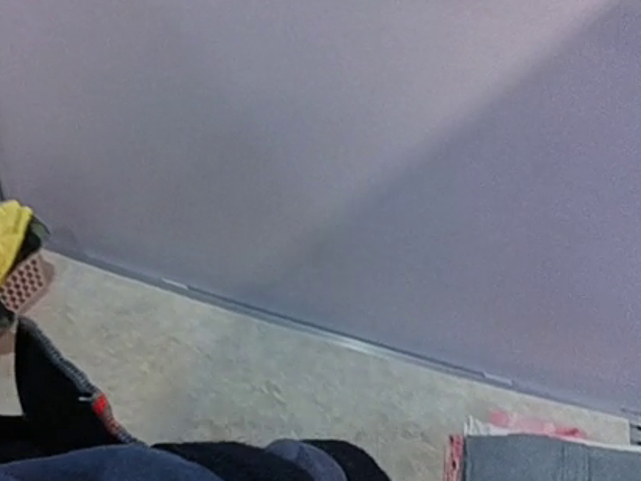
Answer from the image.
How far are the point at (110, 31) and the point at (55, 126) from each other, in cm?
20.8cm
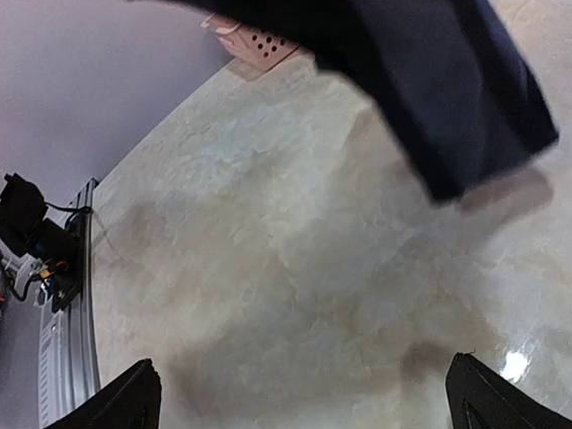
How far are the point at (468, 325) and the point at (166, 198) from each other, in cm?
34.5cm
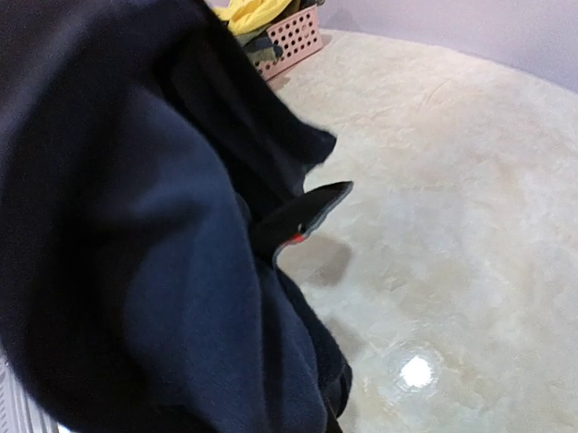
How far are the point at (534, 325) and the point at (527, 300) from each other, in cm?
1.9cm
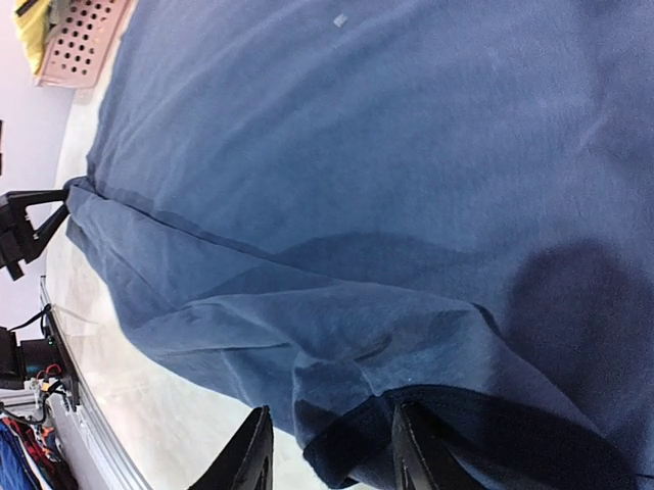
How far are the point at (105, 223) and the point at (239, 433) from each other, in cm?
22.2cm
